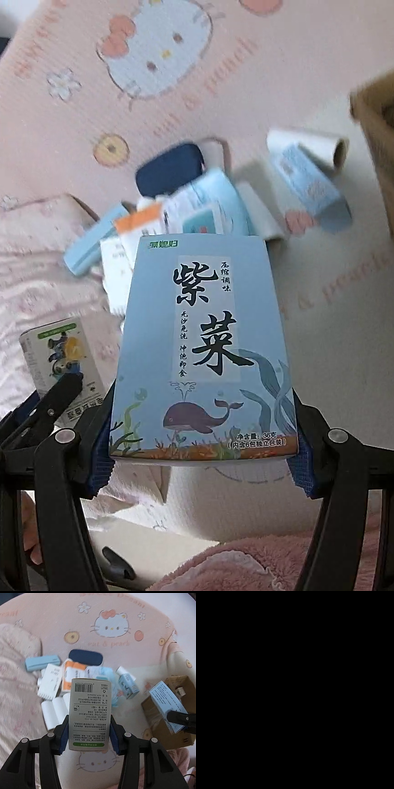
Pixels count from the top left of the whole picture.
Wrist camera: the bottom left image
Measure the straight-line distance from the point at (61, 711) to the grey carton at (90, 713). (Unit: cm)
21.3 centimetres
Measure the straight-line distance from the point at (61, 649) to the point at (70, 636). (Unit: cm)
7.6 centimetres
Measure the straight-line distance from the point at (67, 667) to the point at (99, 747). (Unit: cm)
27.5 centimetres
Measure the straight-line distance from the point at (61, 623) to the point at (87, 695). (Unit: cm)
38.7 centimetres
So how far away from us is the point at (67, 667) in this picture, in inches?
11.8 inches
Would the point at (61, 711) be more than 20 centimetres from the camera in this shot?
yes
